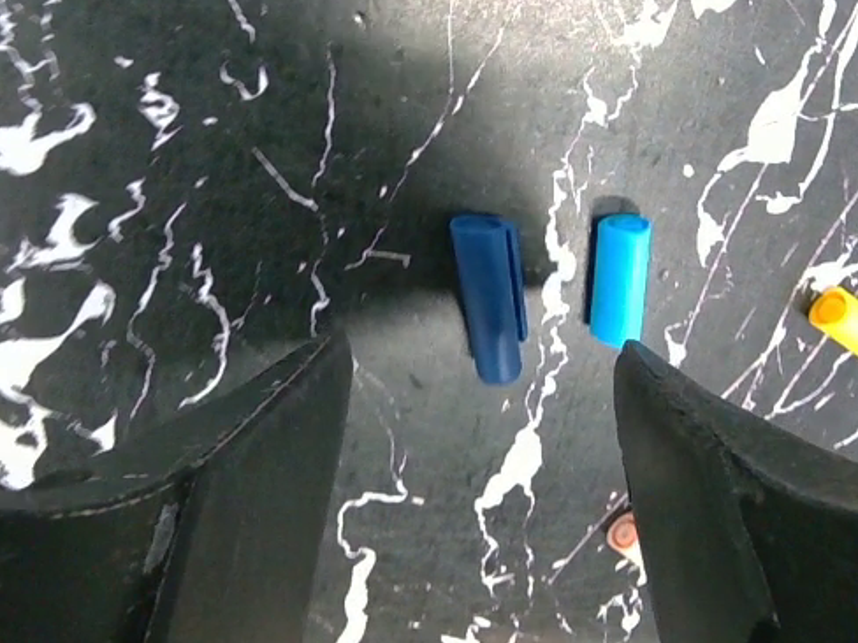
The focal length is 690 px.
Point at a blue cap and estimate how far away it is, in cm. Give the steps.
Pixel: (486, 239)
Edge pixels: (462, 303), (523, 292)
Size in pixels = sqrt((523 - 462)^2 + (303 - 292)^2) = 62 px
True size: about 1.4 cm
Depth = focal length * true size / size in pixels = 690 * 1.4 / 62 = 15.6 cm
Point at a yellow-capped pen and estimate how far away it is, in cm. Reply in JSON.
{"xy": [837, 313], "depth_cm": 18.1}
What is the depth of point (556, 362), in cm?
17.6
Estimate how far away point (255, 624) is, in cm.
9.1
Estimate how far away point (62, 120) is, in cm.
12.7
